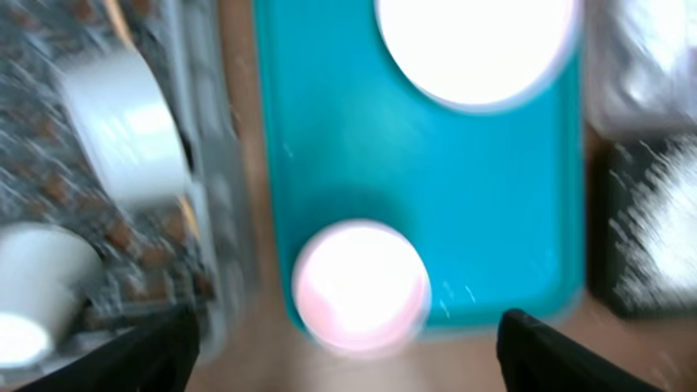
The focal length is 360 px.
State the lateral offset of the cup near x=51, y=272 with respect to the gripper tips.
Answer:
Left: 23.4 centimetres.
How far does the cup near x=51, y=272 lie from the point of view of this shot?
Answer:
27.6 centimetres.
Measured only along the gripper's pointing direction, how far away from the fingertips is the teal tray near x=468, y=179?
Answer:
25.7 centimetres.
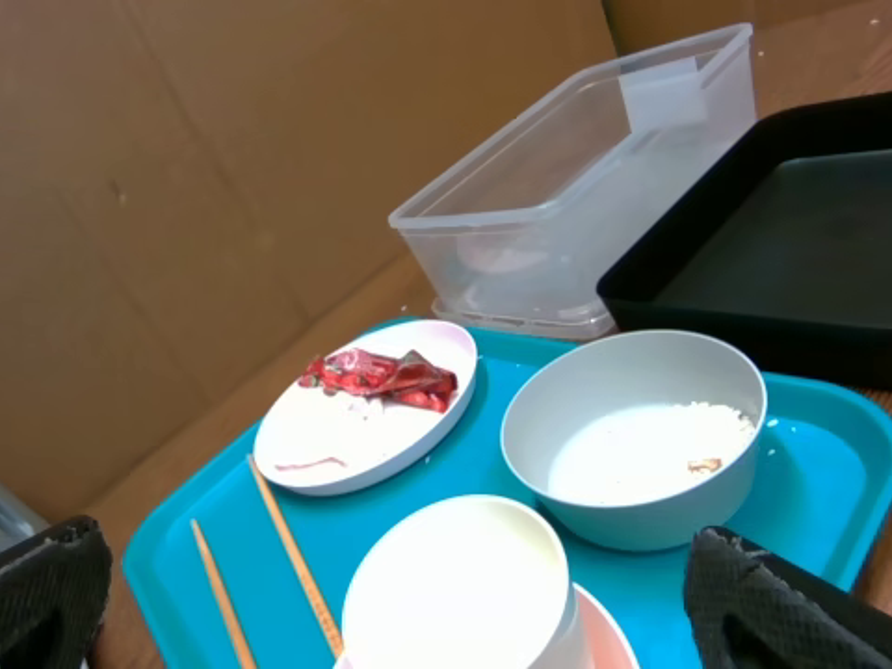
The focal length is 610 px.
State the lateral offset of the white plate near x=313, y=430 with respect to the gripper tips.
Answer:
Left: 6.8 centimetres.
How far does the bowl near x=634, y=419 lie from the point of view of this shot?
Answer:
32.7 centimetres.
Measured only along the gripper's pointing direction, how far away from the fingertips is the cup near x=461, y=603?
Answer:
6.7 centimetres.
